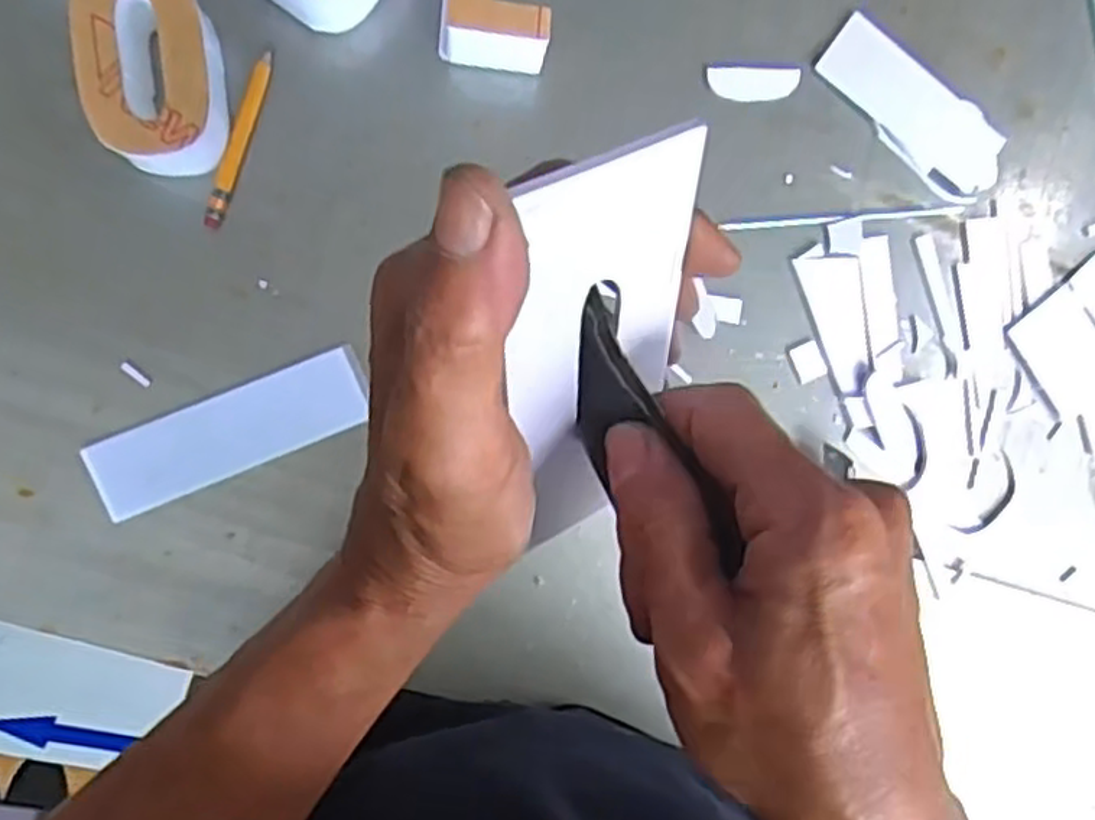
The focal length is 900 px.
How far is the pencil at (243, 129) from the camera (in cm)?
43.7
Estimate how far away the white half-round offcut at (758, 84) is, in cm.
47.9
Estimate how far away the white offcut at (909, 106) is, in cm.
49.2
